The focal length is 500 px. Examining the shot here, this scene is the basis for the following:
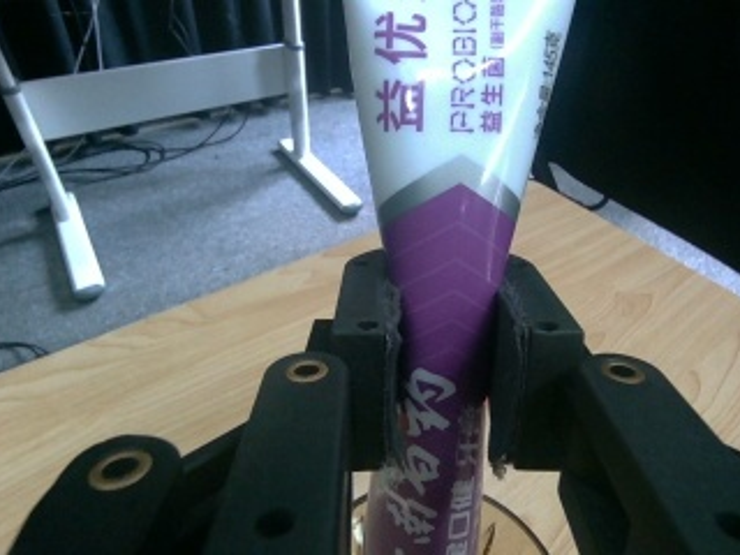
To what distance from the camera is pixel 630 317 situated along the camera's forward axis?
0.365m

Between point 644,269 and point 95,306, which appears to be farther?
point 95,306

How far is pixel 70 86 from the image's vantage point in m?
1.266

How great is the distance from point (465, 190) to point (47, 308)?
1354 millimetres

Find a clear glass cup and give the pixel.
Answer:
(507, 535)

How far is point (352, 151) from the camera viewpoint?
174.7 centimetres

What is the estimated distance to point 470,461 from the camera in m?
0.086

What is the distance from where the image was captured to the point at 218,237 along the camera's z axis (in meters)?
1.402

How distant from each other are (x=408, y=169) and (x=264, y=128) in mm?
1963

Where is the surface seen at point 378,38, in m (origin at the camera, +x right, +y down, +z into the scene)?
(0.001, -0.036, 0.075)

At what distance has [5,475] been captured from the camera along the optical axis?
0.268 meters

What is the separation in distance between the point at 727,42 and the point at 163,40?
5.243 ft

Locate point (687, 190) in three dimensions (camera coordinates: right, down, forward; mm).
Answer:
(604, -165, 925)

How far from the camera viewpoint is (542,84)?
0.248 ft

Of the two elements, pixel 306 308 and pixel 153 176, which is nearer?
pixel 306 308

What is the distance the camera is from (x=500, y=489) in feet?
0.869

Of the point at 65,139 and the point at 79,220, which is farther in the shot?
the point at 65,139

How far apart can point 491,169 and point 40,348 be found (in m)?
1.270
